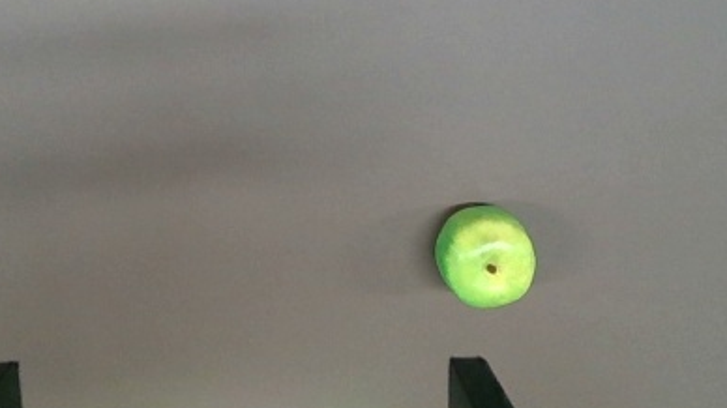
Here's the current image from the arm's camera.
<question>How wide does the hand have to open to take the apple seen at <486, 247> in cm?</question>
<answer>roughly 7.5 cm</answer>
